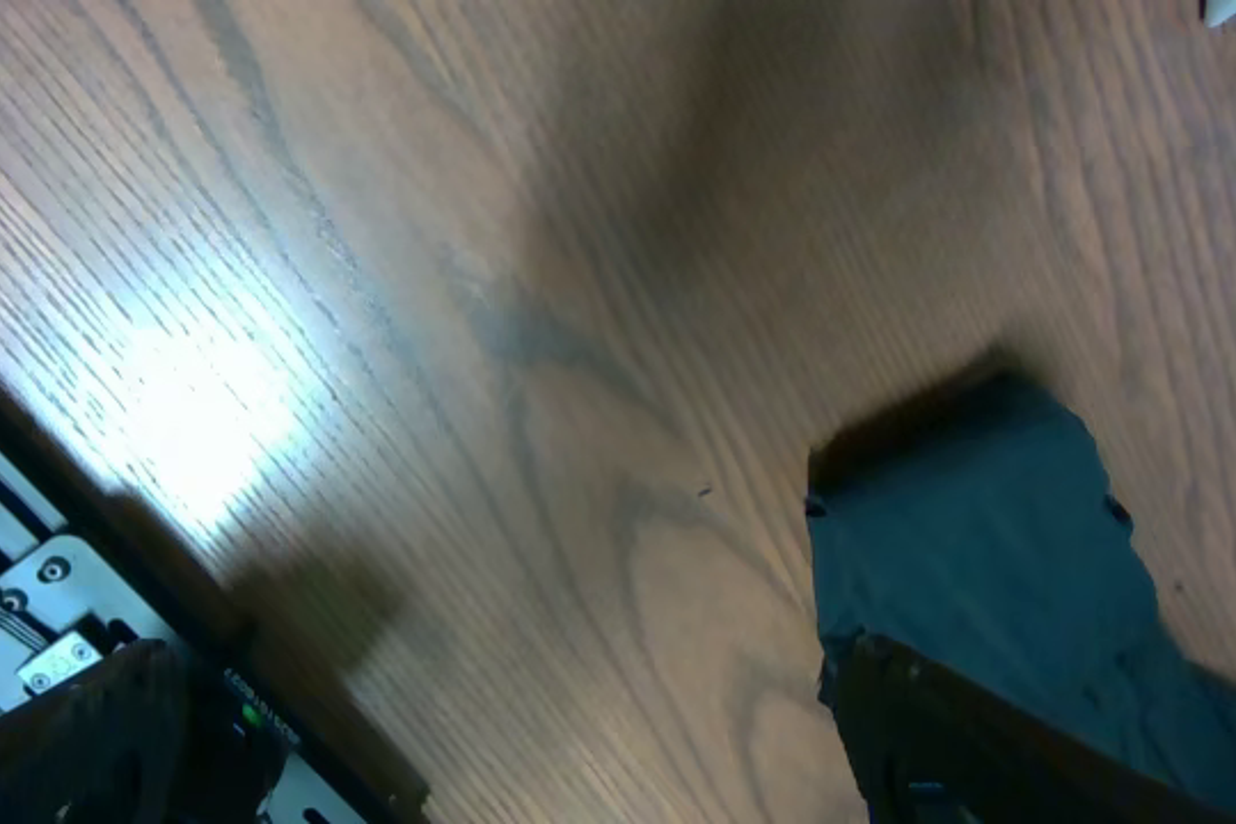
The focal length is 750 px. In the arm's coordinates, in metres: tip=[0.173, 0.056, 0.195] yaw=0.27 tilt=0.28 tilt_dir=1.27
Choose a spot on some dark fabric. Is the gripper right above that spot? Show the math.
Dark fabric: at (978, 564)
Spot straight below the gripper: (432, 381)
Offset right in the image ≈ 0.224 m
Offset up in the image ≈ -0.075 m
Image right, in the arm's axes = (cos(yaw), sin(yaw)) = (cos(0.27), sin(0.27)) = (0.964, 0.267)
Image up, in the arm's axes = (-sin(yaw), cos(yaw)) = (-0.267, 0.964)
Move = offset right × image right + offset up × image up = 0.224 × (0.964, 0.267) + (-0.075) × (-0.267, 0.964) = (0.236, -0.012) m
Goal = tip + move = (0.173, 0.056) + (0.236, -0.012) = (0.409, 0.044) m
Length of the move = √(0.236² + (-0.012)²) = 0.236 m
Lined up (within 0.02 m)? 0.236 ≥ 0.02, so no
